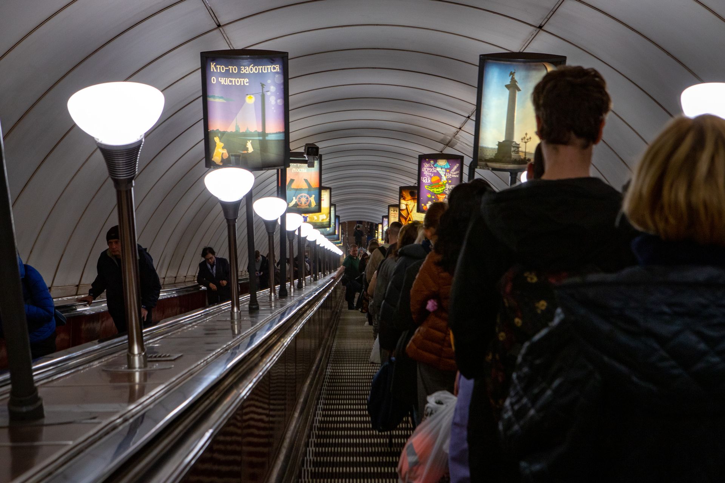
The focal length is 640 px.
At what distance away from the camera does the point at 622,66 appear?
12.6 meters

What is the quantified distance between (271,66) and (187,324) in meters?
5.18

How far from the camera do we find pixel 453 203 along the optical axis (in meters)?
3.24

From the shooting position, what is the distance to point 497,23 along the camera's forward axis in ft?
45.5

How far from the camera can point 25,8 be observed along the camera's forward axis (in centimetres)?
926

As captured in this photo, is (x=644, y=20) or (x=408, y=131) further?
(x=408, y=131)

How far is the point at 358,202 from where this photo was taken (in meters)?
52.0

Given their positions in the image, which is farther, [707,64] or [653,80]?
[653,80]

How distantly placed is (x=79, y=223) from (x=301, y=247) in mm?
5705

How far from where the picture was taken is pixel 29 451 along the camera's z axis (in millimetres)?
1785

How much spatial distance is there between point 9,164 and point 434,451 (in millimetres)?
11490

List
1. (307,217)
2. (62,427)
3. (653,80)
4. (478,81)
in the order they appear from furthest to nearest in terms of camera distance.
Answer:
(307,217)
(653,80)
(478,81)
(62,427)

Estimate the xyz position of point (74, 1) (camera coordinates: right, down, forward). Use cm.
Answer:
(-449, -375, 992)

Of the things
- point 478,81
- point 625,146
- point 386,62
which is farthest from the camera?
point 386,62

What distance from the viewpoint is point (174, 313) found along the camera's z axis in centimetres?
1753

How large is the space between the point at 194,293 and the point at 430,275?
55.9 feet

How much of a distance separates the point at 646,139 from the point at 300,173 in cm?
998

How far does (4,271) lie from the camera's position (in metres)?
2.08

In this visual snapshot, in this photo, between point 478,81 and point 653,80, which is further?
point 653,80

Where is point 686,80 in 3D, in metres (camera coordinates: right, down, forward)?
(5.64, -2.80, 11.08)

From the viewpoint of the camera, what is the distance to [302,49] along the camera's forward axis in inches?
643

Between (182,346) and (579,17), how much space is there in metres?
10.8

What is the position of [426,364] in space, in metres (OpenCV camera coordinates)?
(0.41, 0.78, 4.03)
